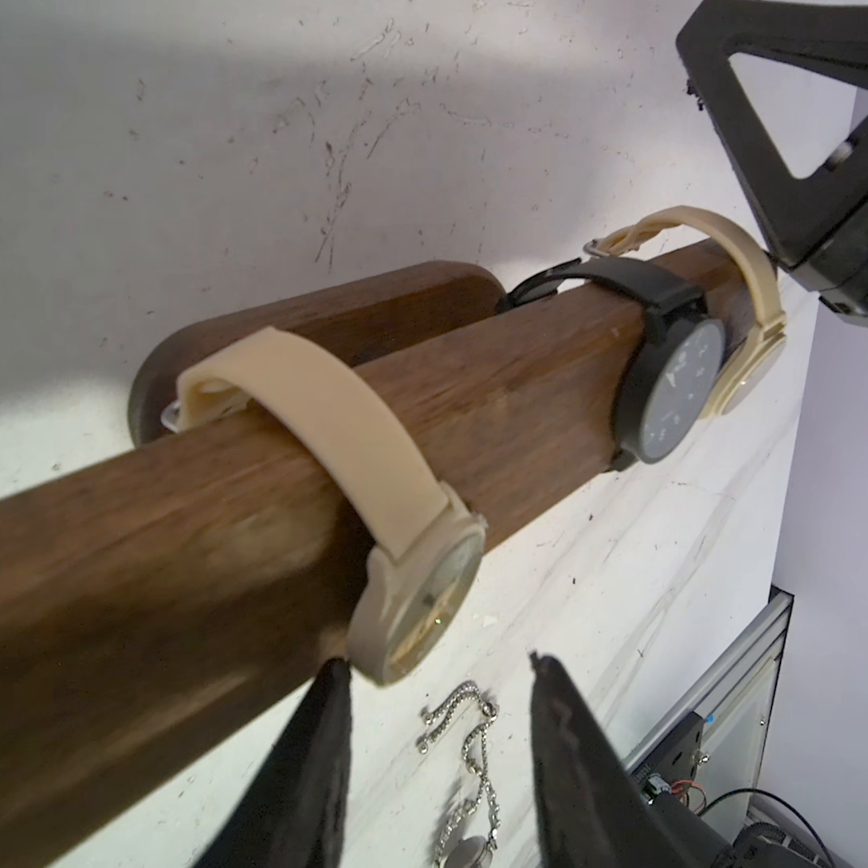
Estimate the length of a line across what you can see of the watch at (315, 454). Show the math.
True span ≈ 6.2 cm
Opposite edges: (233, 343), (445, 629)
Span in pixels = √((445 − 233)² + (629 − 343)²) = 356 px
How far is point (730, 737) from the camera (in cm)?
55.4
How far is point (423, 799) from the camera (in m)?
0.253
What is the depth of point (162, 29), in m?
0.130
